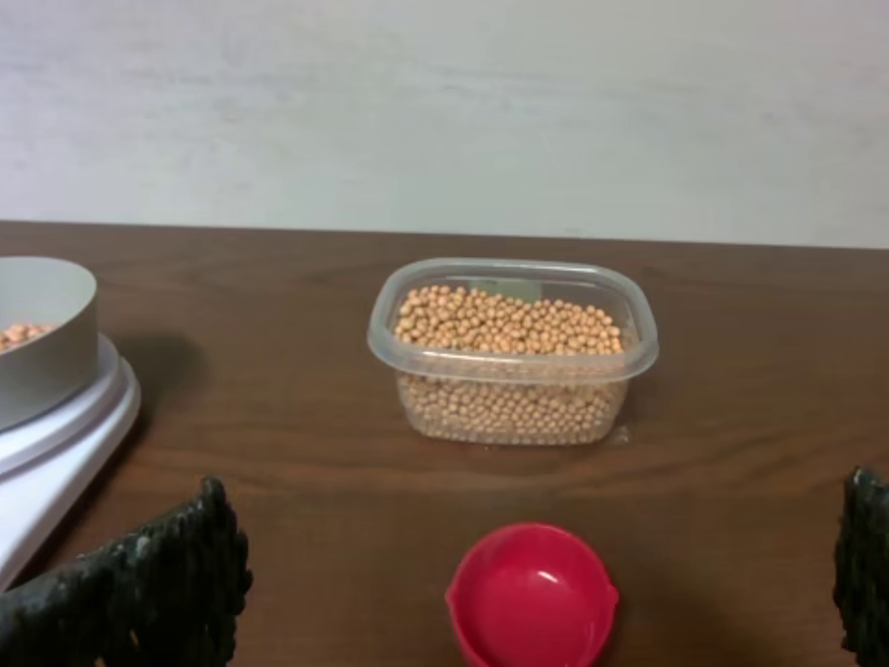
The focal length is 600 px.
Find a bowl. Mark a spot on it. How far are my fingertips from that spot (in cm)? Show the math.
Where the fingertips would meet: at (527, 551), depth ≈ 9.5 cm
Bowl: at (532, 593), depth ≈ 25.2 cm
Forward = object depth - fingertip depth = 25.2 - 9.5 = 15.7 cm
Right of the fingertips ≈ 0.2 cm
Down from the fingertips ≈ 7.6 cm
Straight-line distance = sqrt(forward^2 + right^2 + down^2) = sqrt(15.7^2 + 0.2^2 + 7.6^2) = 17.4 cm
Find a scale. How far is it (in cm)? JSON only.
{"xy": [19, 471], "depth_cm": 28.6}
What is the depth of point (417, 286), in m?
0.381
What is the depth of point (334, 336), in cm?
44.7
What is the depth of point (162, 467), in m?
0.329
